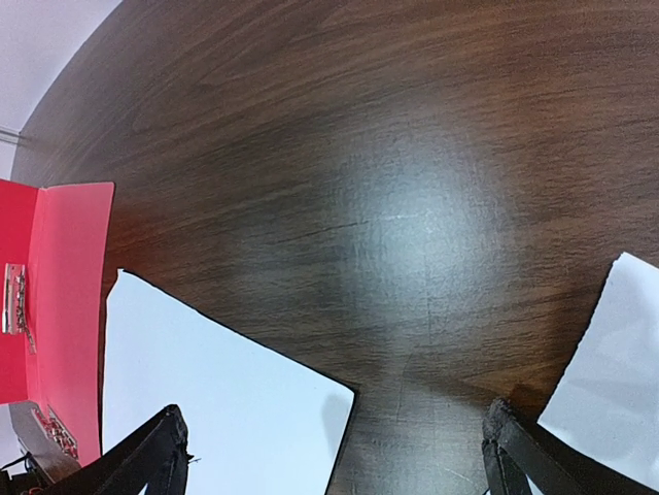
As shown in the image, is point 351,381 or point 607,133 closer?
point 607,133

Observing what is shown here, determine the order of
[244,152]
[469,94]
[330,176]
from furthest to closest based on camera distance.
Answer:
[244,152] → [330,176] → [469,94]

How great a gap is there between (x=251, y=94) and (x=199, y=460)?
227mm

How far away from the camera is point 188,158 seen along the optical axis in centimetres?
21.1

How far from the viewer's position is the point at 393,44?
0.15 metres

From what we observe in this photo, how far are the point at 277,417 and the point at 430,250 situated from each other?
109mm

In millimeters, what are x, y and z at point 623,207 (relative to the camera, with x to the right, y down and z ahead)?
(108, -14, 99)

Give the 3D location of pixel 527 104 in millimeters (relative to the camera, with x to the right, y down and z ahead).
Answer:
(79, -57, 119)

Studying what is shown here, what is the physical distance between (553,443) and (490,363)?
0.185ft

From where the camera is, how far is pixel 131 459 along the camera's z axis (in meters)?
0.06

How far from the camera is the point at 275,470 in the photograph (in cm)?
15.6

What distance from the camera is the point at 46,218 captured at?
0.35 m

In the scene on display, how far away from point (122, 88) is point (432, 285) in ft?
1.12

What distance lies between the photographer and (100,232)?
0.26 m

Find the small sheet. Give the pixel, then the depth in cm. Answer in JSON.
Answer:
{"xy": [608, 383], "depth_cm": 9.4}

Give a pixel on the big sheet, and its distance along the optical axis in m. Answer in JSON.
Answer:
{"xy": [228, 414], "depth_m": 0.174}

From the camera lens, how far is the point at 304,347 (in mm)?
156

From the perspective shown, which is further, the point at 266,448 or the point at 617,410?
the point at 266,448

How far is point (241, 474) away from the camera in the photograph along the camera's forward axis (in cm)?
16.6
